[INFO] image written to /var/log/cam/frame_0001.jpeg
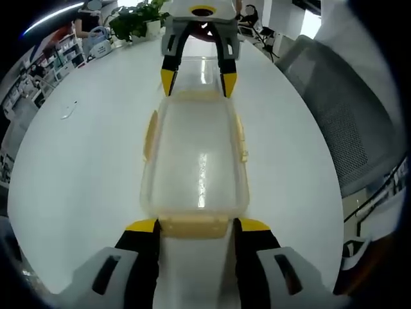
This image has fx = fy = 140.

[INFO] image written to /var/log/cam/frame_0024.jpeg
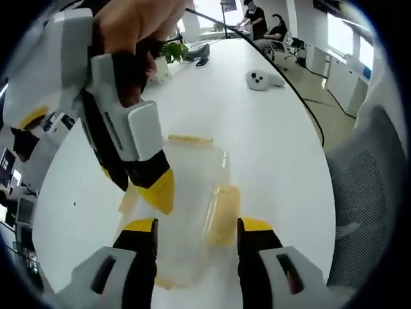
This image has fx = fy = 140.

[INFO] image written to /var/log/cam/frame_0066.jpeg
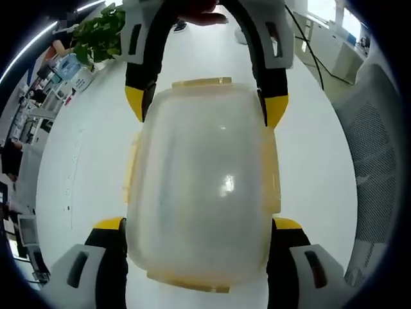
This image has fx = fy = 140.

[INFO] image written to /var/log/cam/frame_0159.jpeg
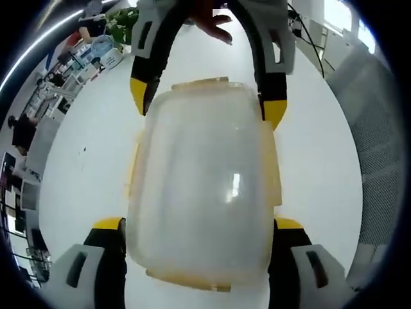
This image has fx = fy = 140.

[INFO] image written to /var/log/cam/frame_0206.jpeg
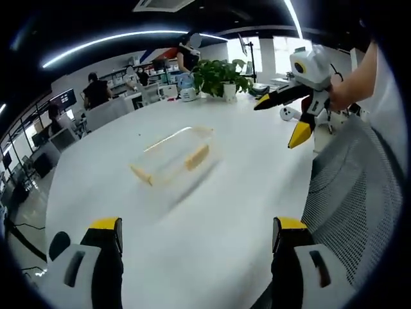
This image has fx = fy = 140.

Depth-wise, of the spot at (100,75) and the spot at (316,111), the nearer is the spot at (316,111).
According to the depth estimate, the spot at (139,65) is 167.9 inches from the camera.
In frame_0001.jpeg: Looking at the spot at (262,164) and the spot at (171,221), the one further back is the spot at (262,164).
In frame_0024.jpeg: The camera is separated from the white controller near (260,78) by 12.8 inches.
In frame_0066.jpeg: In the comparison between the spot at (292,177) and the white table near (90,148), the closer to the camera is the spot at (292,177).
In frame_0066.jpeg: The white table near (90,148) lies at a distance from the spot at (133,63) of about 9.7 inches.
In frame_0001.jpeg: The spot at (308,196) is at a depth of 5.2 inches.
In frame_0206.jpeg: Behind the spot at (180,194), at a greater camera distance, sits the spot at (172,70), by 166.7 inches.
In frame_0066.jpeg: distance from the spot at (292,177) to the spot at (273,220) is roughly 3.1 inches
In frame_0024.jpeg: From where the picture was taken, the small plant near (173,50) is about 17.2 inches away.
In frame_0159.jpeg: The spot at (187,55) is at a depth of 11.9 inches.
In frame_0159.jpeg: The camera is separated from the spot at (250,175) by 6.6 inches.
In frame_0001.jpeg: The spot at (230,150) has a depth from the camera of 6.3 inches.
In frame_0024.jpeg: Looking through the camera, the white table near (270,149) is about 9.1 inches away.
